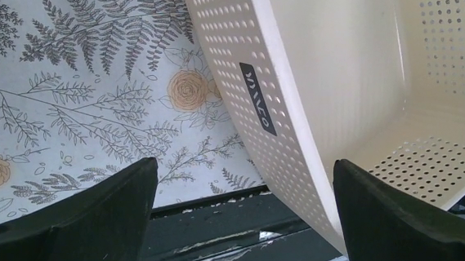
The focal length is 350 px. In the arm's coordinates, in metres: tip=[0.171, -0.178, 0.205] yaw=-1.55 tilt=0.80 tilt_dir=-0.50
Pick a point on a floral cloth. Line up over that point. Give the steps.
Floral cloth: at (60, 87)
Where the gripper would land: (150, 101)
Offset right in the picture ≈ -0.074 m
Offset up in the picture ≈ 0.016 m
Picture right, in the arm's axes = (cos(yaw), sin(yaw)) = (cos(-1.55), sin(-1.55)) = (0.021, -1.000)
Picture up, in the arm's axes = (-sin(yaw), cos(yaw)) = (1.000, 0.021)
Move = offset right × picture right + offset up × picture up = -0.074 × (0.021, -1.000) + 0.016 × (1.000, 0.021) = (0.014, 0.074) m
Goal = tip + move = (0.171, -0.178) + (0.014, 0.074) = (0.185, -0.104) m
Distance to move = √(0.014² + 0.074²) = 0.075 m
Lined up to begin with (within 0.02 m)? 0.075 ≥ 0.02, so no
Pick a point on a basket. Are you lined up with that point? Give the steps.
Basket: at (385, 44)
Where the gripper would land: (150, 101)
Offset right in the picture ≈ 0.283 m
Offset up in the picture ≈ 0.053 m
Picture right, in the arm's axes = (cos(yaw), sin(yaw)) = (cos(-1.55), sin(-1.55)) = (0.021, -1.000)
Picture up, in the arm's axes = (-sin(yaw), cos(yaw)) = (1.000, 0.021)
Move = offset right × picture right + offset up × picture up = 0.283 × (0.021, -1.000) + 0.053 × (1.000, 0.021) = (0.059, -0.282) m
Goal = tip + move = (0.171, -0.178) + (0.059, -0.282) = (0.230, -0.460) m
Distance to move = √(0.059² + (-0.282)²) = 0.288 m
Lined up (within 0.02 m)? 0.288 ≥ 0.02, so no
